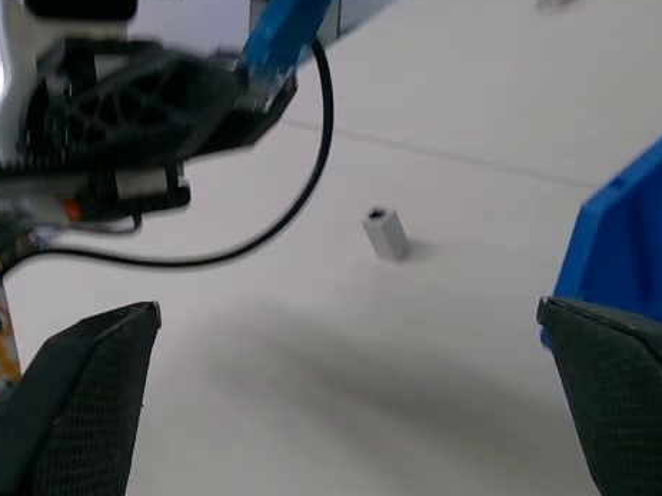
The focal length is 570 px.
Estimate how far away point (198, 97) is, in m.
0.156
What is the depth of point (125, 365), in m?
0.080
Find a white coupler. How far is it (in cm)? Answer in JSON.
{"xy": [385, 232], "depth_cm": 38.2}
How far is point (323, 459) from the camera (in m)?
0.288
